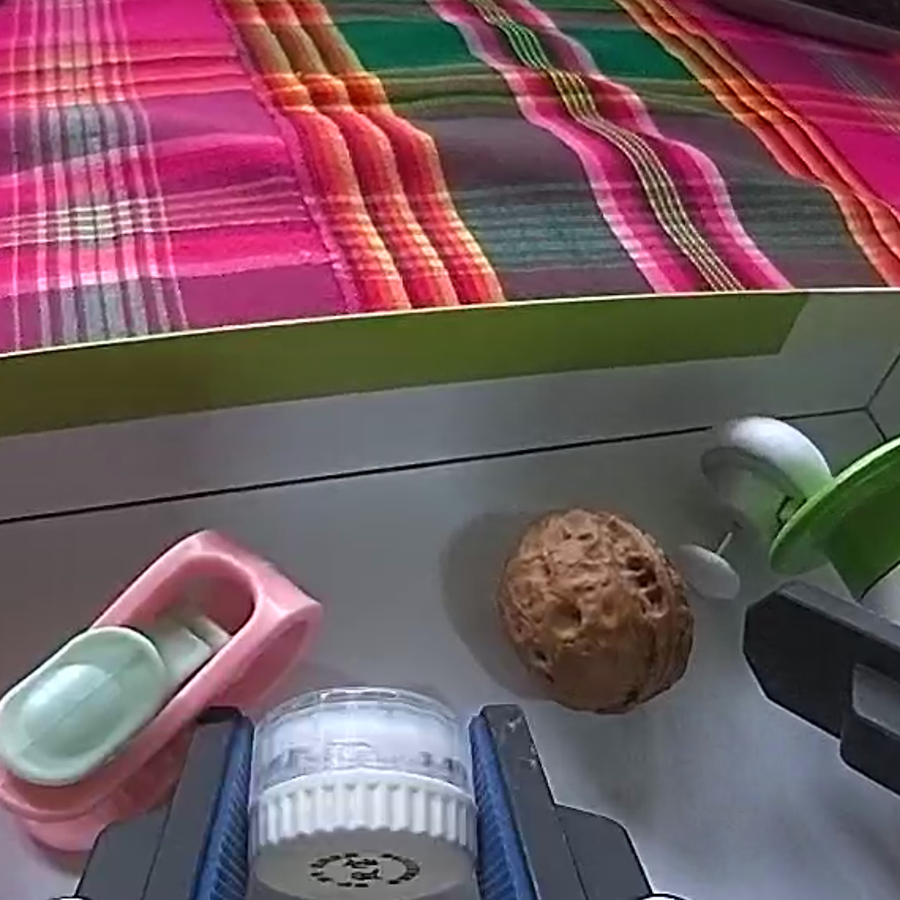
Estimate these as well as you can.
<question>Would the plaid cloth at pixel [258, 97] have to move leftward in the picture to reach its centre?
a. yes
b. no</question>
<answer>b</answer>
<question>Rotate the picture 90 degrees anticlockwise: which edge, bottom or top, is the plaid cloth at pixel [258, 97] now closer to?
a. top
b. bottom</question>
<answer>b</answer>
